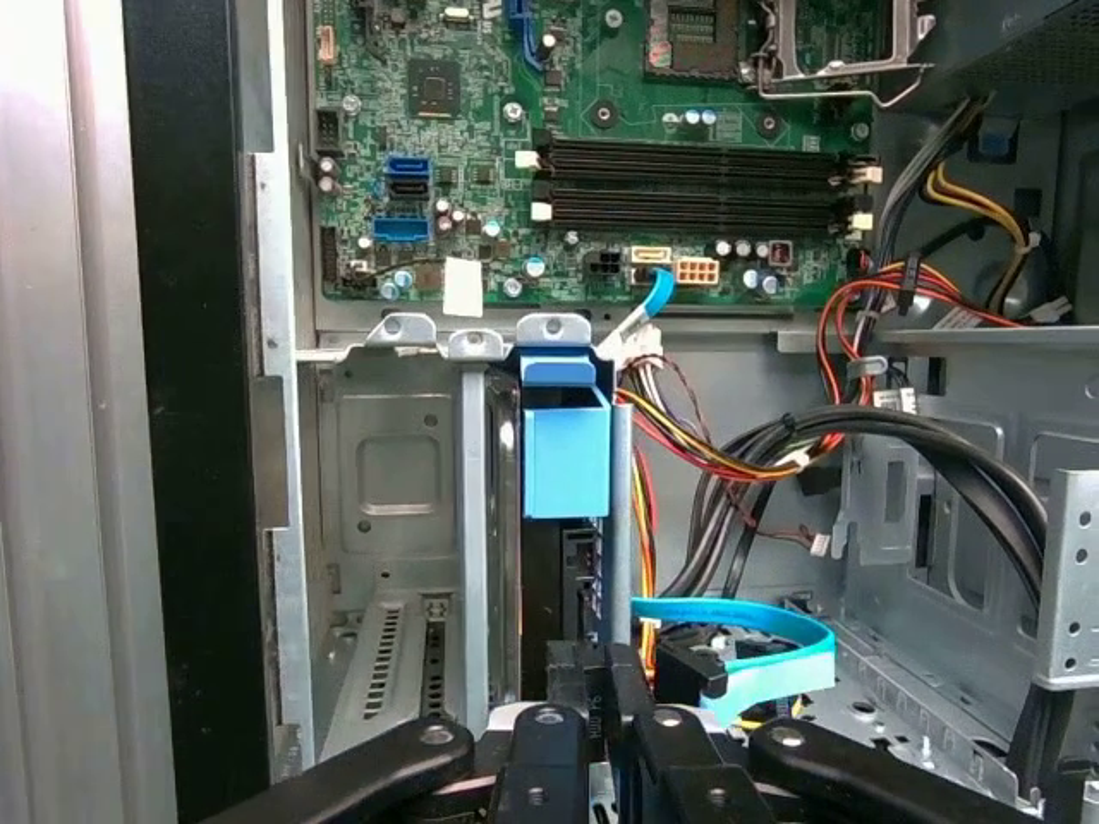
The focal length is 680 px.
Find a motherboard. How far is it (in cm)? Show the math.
Location: (567, 146)
Edges: (313, 155), (866, 155)
Apparent size = 866 - 313 = 553 px
Physical size: about 23.9 cm
Depth = focal length * physical size / apparent size = 680 * 23.9 / 553 = 29.4 cm
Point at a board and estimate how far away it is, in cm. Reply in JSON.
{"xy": [414, 84], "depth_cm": 28.0}
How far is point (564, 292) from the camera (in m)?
0.30
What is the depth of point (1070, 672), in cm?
18.4
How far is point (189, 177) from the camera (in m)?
0.13
